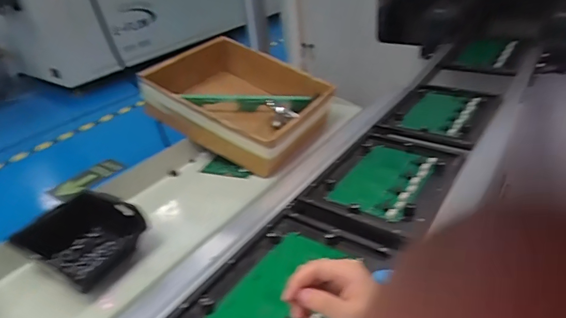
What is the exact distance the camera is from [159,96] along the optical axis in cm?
70.2

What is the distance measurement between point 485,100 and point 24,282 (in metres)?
0.878

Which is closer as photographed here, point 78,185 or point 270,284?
point 270,284

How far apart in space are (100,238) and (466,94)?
848 millimetres

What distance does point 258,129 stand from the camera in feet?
2.650

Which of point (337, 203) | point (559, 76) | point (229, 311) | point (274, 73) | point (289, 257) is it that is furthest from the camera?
point (559, 76)

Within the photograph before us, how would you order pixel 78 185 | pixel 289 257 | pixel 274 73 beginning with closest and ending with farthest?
pixel 289 257
pixel 274 73
pixel 78 185

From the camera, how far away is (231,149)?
2.272 feet

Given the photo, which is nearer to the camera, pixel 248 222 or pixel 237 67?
pixel 248 222

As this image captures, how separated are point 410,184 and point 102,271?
460mm

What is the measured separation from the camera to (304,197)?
0.622 metres

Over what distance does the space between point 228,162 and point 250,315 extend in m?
0.309

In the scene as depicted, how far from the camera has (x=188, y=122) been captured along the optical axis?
70.1cm

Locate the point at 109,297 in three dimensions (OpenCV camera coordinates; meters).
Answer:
(-0.210, 0.168, 0.488)

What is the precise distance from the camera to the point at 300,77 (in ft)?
2.777

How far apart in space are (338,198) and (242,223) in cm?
15.3

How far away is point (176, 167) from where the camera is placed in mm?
728

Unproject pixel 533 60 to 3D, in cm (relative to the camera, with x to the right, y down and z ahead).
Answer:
(64.1, -25.2, 99.9)

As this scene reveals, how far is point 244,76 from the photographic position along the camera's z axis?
0.919 metres

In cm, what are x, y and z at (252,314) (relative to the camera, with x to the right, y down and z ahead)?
(-3.5, 17.9, 46.0)

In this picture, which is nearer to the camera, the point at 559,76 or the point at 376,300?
the point at 376,300

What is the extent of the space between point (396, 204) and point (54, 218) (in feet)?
1.599

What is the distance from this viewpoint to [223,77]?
939mm
